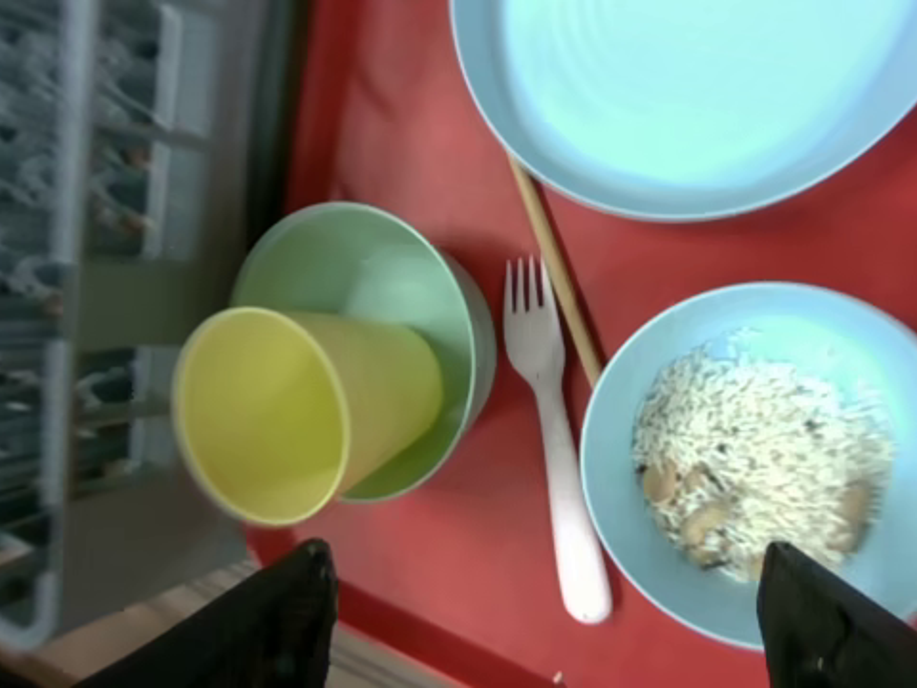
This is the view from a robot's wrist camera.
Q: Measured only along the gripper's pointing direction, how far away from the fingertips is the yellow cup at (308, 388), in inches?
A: ~5.7 inches
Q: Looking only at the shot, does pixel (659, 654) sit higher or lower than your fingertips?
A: lower
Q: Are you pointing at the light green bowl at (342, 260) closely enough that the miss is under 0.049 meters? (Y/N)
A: N
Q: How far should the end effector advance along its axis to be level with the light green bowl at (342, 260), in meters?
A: ~0.191 meters
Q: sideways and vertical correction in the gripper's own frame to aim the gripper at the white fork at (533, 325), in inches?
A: left by 0.2 inches, down by 1.2 inches
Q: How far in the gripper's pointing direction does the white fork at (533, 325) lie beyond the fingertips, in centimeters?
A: ~16.8 centimeters
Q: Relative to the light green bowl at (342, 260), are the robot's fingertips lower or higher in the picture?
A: lower
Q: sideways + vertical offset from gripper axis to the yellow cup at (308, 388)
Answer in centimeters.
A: left by 9.6 centimeters, down by 4.8 centimeters
